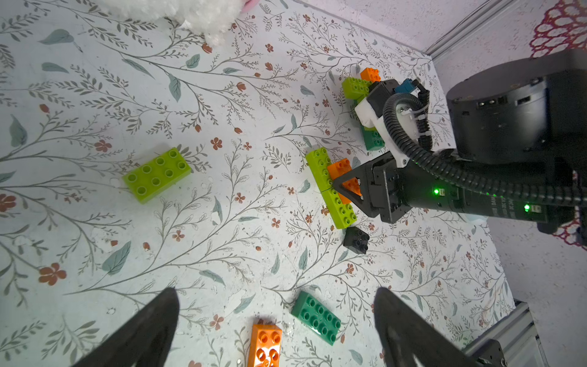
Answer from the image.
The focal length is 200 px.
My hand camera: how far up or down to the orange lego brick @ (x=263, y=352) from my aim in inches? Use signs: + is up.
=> -7.0
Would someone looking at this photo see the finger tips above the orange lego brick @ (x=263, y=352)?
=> yes
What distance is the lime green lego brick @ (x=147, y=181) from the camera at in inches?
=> 9.0
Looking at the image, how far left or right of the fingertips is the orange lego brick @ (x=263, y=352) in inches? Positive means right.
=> -0.7
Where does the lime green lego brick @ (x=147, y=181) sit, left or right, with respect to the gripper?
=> left
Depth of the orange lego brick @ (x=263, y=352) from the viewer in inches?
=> 9.1
